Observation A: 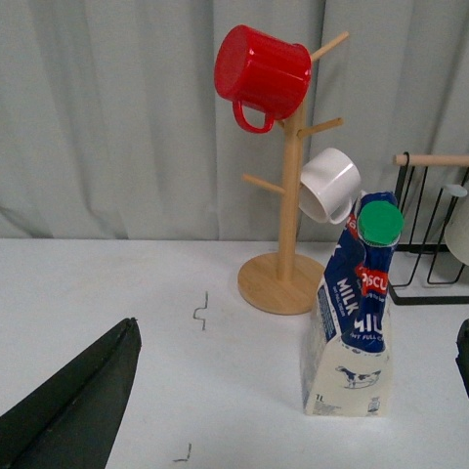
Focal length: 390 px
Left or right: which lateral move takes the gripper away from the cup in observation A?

Left

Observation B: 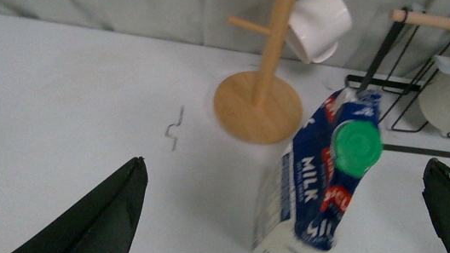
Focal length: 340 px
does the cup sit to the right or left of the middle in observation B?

Right

